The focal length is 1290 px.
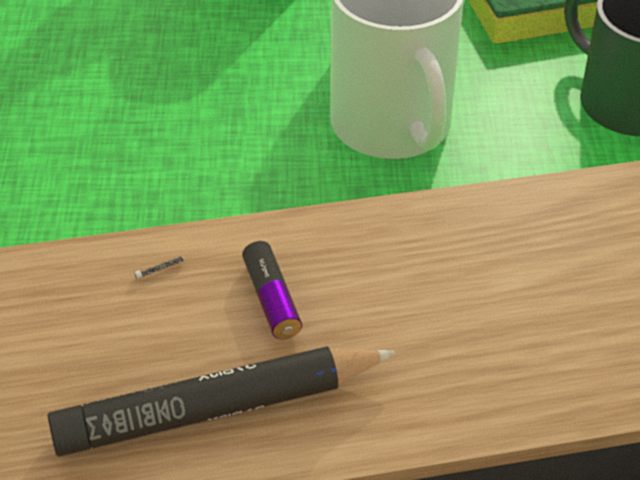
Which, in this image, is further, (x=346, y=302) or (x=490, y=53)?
(x=490, y=53)

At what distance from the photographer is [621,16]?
3.043 feet

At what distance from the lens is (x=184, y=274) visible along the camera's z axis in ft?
1.980

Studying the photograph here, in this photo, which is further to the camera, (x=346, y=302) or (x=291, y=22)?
(x=291, y=22)

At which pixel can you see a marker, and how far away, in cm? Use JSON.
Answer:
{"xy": [206, 397], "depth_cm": 53.3}

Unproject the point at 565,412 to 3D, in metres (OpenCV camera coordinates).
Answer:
(0.105, 0.074, 0.549)

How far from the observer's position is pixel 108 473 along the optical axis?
52.8cm

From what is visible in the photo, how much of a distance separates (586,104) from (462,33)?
12.3 centimetres

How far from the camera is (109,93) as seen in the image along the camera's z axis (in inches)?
37.28

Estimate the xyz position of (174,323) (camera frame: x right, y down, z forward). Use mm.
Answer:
(-66, 38, 583)

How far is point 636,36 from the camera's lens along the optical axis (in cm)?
94.3

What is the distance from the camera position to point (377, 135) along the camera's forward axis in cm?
88.5

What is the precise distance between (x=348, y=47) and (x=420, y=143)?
0.081 m

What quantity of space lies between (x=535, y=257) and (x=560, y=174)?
6.0 cm

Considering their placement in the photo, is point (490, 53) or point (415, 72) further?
point (490, 53)

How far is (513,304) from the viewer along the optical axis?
0.591 m

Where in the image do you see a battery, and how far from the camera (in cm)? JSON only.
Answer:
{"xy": [271, 290], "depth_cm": 57.8}

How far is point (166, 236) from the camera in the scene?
2.036 ft

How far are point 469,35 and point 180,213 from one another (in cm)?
28.5
